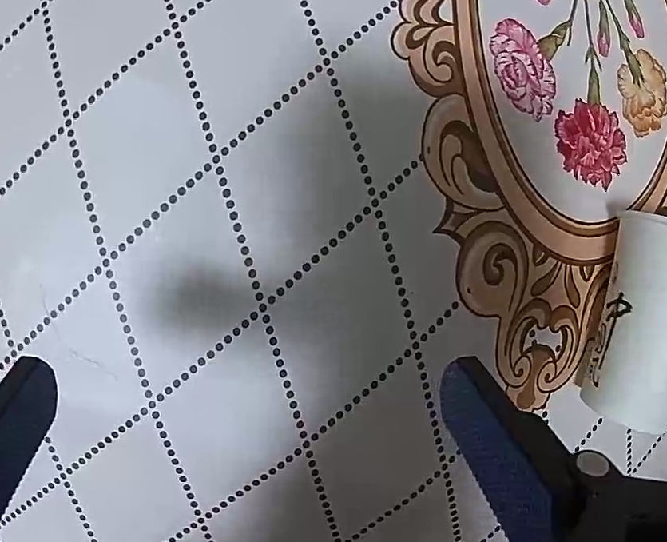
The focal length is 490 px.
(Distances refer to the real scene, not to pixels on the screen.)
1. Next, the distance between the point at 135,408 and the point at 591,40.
332 mm
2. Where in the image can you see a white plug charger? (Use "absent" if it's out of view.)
absent
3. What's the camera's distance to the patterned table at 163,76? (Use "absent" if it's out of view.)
211 mm
